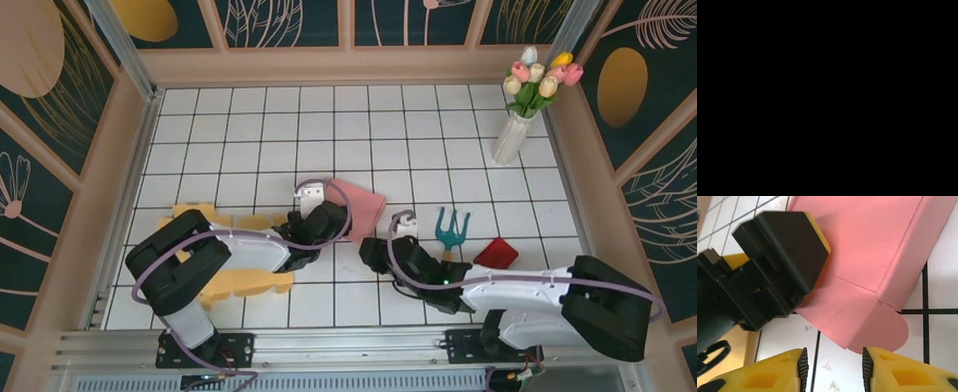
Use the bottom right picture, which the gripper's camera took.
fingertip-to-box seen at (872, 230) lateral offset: 2.7 cm right
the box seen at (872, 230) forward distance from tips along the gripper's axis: 8.0 cm
